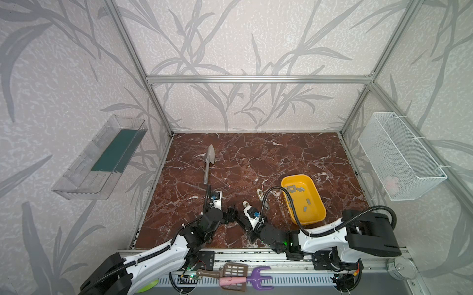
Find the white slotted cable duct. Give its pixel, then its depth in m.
(327, 280), 0.719 m
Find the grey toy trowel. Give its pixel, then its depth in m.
(210, 159), 1.072 m
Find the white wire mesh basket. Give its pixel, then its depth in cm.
(414, 174), 60.6 cm
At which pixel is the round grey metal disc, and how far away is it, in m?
(400, 267), 0.692 m
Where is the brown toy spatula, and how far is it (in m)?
(228, 270), 0.739 m
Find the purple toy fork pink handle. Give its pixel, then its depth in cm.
(255, 279), 69.1 cm
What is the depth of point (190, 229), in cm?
64.7
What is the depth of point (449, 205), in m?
0.623
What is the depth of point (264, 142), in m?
1.189
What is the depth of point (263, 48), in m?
0.866
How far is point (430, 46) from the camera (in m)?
0.684
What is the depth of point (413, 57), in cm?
75.4
